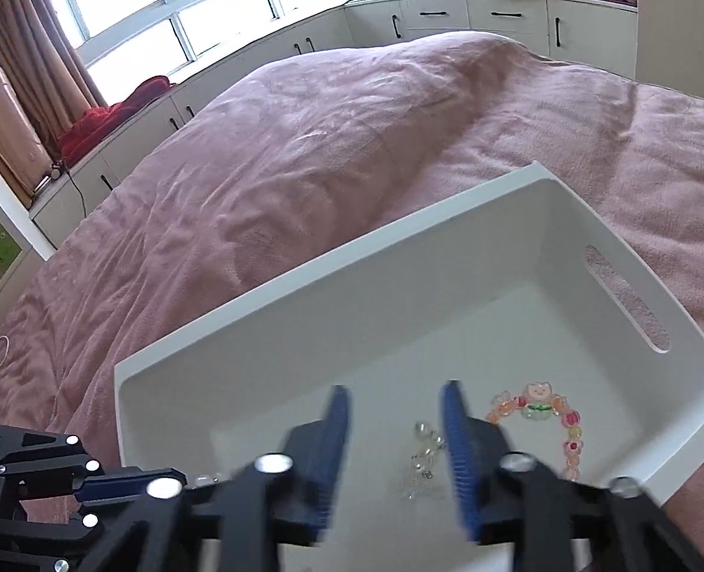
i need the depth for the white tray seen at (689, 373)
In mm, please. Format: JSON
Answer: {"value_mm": 121}
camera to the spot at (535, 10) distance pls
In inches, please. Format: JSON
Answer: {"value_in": 39.3}
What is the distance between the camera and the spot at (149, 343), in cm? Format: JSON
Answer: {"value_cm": 30.4}
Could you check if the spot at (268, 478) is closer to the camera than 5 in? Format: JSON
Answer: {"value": true}
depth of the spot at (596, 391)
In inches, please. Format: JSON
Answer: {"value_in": 7.7}
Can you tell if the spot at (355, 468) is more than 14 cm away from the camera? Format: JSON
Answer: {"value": true}
